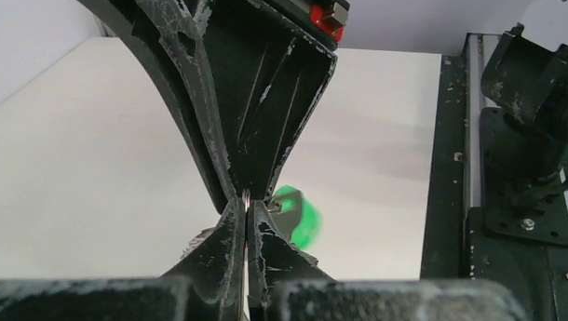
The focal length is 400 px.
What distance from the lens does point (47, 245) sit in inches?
16.64

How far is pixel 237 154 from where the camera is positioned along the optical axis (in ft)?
0.520

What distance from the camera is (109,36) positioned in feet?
2.853

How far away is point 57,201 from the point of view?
47.2 cm

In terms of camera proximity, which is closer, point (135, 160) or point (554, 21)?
point (554, 21)

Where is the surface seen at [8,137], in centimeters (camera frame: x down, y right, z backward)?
(-3.6, -42.4, -58.4)

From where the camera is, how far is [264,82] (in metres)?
0.161

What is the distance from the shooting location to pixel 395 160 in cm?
47.7

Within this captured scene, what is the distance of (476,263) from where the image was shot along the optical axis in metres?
0.365

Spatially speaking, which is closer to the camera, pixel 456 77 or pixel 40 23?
pixel 456 77

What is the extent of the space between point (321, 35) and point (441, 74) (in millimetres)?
499

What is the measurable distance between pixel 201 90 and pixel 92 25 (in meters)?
0.841

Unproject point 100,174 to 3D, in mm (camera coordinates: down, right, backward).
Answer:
(18, -239, -502)

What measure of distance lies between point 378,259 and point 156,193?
26.0 cm

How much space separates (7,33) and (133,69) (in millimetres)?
221

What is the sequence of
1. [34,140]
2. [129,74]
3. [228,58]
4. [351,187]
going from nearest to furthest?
[228,58]
[351,187]
[34,140]
[129,74]

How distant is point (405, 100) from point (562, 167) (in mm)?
197

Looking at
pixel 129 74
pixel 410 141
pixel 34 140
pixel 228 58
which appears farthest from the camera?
pixel 129 74

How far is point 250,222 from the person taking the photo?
120 mm

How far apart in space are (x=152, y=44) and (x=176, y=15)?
28 millimetres

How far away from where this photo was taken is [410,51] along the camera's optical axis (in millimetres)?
718

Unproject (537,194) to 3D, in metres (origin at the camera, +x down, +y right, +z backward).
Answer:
(0.032, 0.233, -0.387)

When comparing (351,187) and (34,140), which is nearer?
(351,187)
